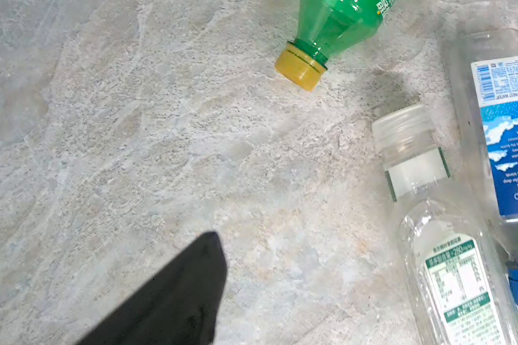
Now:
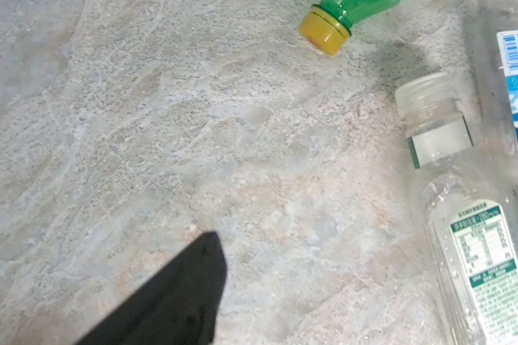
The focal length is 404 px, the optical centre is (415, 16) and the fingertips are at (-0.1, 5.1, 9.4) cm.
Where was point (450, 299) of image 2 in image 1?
[426, 333]
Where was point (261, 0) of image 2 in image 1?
[239, 34]
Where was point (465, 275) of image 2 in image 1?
[439, 310]
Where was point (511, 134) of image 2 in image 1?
[488, 160]
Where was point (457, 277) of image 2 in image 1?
[433, 312]
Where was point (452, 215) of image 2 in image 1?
[427, 250]
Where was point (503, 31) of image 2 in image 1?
[477, 62]
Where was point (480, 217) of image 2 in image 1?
[454, 252]
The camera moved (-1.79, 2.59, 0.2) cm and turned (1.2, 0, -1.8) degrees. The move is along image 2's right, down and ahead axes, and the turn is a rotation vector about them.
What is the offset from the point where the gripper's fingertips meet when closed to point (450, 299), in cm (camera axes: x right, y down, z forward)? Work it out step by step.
Match in image 1: (426, 333)
Lens distortion: small
Corrected for the turn = (426, 333) rotated by (-1.2, 0, 1.8) degrees = (416, 347)
Parallax in y = 347 − 299 = 48 px
Pixels from centre = 347 − 16 = 331 px
Depth = (focal length × move down − pixels from centre × move ahead) / parallax = (404 × 2.59 − 331 × 0.2) / 48 = (1046.36 − 66.2) / 48 = 980.16 / 48 = 20.4 cm
Right of the camera ≈ 1.8 cm
Down from the camera ≈ 13.3 cm
From the fingertips = (right, down, depth) − fingertips = (1.8, 13.3, 20.4) − (-0.1, 5.1, 9.4) = (1.9, 8.2, 11.0) cm
Is that point where the fingertips would close? no
